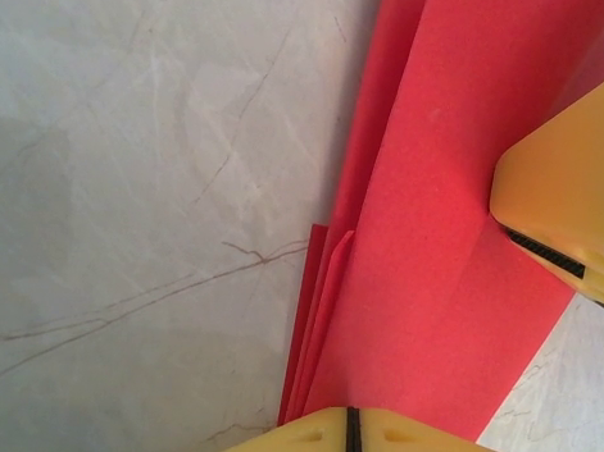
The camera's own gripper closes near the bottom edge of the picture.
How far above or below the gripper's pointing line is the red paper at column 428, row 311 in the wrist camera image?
Up by 0.6 inches.
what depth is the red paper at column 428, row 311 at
4.1 inches.
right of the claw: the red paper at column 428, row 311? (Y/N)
Y.
